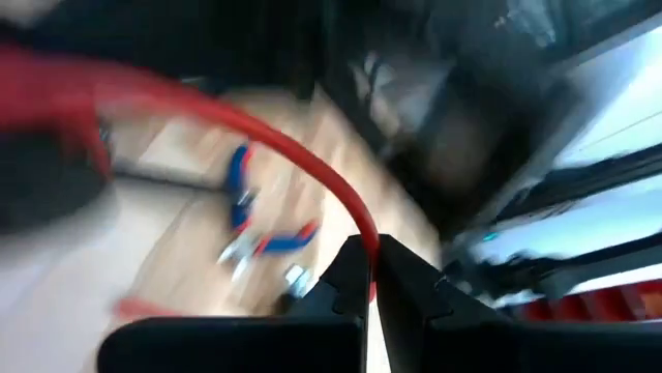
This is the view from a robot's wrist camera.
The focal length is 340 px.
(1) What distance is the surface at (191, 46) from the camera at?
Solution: 8.7 cm or so.
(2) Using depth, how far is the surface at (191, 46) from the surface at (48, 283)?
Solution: I get 13.6 cm.
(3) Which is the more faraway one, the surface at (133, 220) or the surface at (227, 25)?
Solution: That would be the surface at (133, 220).
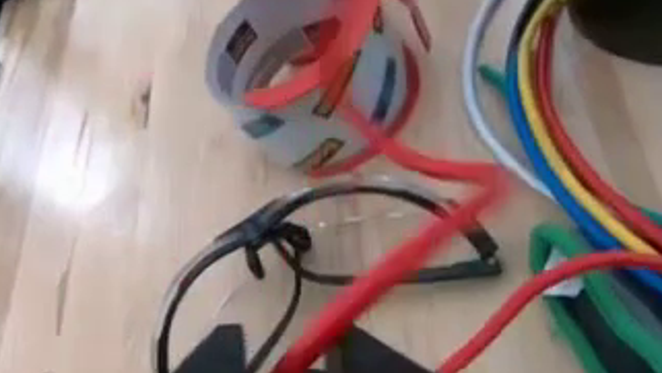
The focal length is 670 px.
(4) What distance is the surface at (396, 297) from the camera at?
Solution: 26.7 cm or so.
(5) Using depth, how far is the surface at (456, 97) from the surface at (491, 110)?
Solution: I get 1.8 cm.
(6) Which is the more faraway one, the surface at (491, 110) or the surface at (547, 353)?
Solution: That would be the surface at (491, 110).
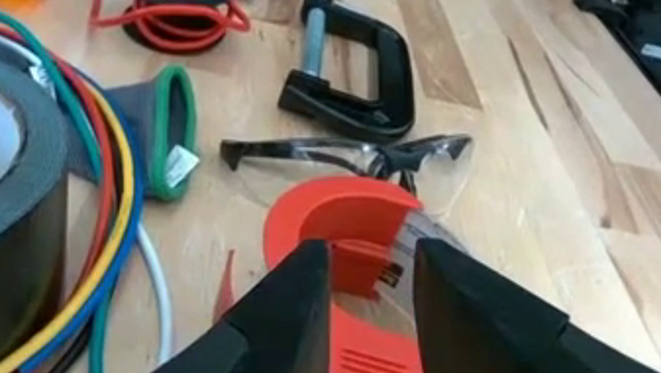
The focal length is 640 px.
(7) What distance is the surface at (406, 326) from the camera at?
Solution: 27.9 cm or so.
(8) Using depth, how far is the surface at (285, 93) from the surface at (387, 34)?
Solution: I get 13.0 cm.
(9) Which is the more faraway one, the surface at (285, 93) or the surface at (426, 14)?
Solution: That would be the surface at (426, 14).
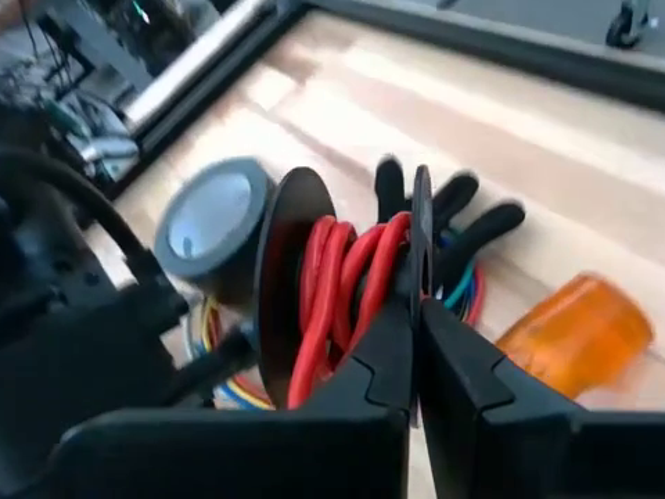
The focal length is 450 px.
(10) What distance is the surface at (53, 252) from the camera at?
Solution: 18.2 cm or so.
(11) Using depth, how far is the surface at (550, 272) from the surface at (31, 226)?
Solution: I get 26.5 cm.
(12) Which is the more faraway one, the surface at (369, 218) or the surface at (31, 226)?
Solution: That would be the surface at (369, 218).
